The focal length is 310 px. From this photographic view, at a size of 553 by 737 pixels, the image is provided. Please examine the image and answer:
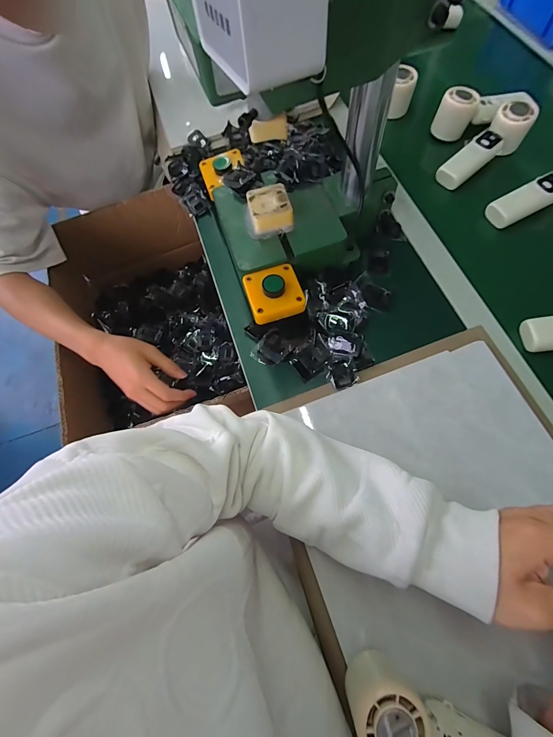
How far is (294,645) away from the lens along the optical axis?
30.1cm

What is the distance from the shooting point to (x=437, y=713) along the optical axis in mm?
258

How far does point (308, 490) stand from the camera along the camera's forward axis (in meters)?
0.286

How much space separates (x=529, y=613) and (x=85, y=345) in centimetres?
52.9

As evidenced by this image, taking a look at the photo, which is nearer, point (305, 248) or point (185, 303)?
point (305, 248)

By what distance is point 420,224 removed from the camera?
0.470m

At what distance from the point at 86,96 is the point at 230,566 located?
2.250ft

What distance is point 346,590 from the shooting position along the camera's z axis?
327mm

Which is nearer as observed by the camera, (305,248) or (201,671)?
(201,671)

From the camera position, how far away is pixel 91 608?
0.419 ft

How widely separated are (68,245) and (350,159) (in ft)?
1.783

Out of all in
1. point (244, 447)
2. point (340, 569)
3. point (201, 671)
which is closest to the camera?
point (201, 671)

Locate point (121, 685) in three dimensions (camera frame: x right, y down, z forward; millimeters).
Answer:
(-68, 140, 137)

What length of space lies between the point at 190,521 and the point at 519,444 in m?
0.347

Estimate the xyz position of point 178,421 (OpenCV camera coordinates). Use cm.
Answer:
(-9.8, 5.3, 31.1)

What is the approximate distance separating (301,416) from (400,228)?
330mm

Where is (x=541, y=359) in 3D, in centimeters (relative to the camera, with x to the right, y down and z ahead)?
(33.6, -1.1, 39.5)

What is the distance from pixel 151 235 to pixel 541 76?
85.9 centimetres

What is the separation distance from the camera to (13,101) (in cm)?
43.9

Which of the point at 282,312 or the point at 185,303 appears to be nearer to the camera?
the point at 282,312

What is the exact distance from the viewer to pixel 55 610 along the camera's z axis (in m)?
0.119

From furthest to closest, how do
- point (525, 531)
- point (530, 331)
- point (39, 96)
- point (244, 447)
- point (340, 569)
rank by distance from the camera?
1. point (39, 96)
2. point (530, 331)
3. point (340, 569)
4. point (244, 447)
5. point (525, 531)

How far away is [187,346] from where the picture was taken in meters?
0.600
